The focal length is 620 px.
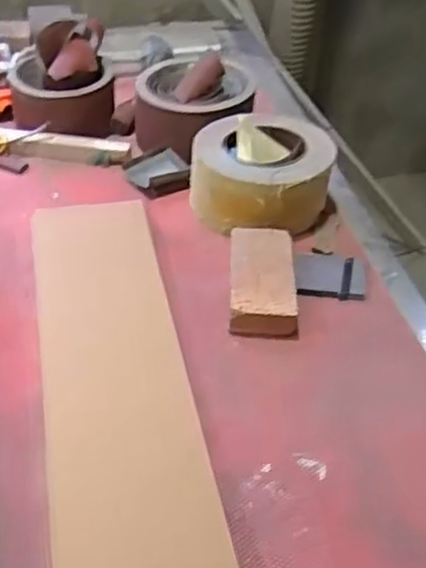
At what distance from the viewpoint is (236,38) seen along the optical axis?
6.155 feet

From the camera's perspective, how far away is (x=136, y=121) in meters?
1.437

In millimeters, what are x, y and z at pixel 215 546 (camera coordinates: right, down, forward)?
(5, 304, 679)

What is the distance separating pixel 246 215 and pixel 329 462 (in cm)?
49.7

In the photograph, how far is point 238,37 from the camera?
6.158 ft

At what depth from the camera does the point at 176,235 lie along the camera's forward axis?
120.0cm

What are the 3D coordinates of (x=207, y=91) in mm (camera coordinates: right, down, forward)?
(-22, -364, 1369)

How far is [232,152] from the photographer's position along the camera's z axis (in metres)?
1.222

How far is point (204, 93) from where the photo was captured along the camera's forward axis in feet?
4.490

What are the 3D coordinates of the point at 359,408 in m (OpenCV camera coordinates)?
(0.207, 0.185, 0.908)

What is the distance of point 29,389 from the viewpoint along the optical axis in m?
0.887

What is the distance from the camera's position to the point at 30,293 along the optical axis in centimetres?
104.7

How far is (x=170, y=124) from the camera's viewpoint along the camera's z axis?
1395 mm
